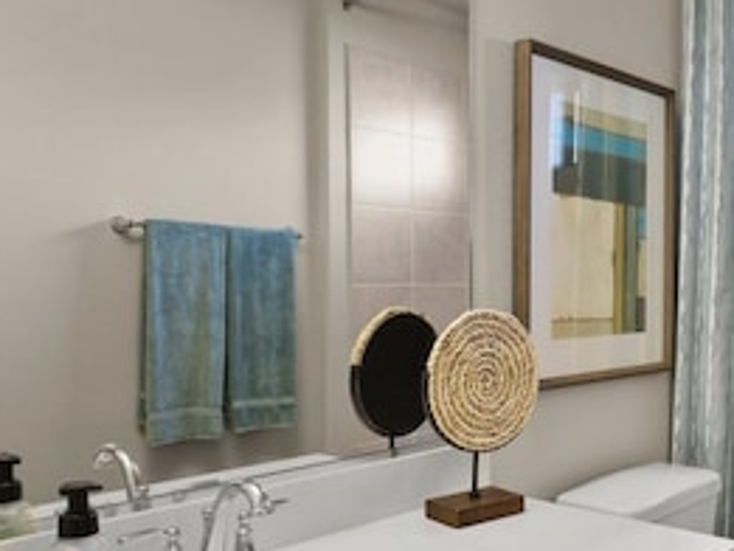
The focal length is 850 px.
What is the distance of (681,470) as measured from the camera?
1.99 metres

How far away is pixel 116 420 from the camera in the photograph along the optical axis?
4.18 feet

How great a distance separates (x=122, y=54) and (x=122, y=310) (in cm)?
35

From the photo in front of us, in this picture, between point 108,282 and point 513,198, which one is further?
point 513,198

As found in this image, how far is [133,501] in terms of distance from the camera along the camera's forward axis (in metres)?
1.27

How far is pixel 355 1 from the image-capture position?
1529mm

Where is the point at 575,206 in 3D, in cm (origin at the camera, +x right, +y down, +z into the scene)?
(48, -16, 191)

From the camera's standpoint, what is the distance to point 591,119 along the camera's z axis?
6.37 ft

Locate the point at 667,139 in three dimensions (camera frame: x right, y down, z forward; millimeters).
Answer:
(814, -372, 2176)

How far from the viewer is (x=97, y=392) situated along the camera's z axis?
1.25 meters

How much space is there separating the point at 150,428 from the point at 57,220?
1.04ft

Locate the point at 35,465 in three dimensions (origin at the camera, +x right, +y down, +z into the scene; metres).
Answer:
(-0.41, 0.24, 1.21)

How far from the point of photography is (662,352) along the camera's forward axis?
2.16 metres

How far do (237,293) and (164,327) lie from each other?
0.13 meters

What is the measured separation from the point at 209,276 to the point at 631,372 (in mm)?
1159

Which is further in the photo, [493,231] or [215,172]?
[493,231]

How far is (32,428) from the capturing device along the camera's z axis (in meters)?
1.21

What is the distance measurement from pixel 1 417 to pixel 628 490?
1264 mm

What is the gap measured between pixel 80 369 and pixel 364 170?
22.4 inches

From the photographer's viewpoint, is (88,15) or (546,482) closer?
(88,15)

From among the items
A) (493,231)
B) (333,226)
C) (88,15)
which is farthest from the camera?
(493,231)

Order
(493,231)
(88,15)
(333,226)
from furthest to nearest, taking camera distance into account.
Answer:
1. (493,231)
2. (333,226)
3. (88,15)

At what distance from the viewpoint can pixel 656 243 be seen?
2141mm
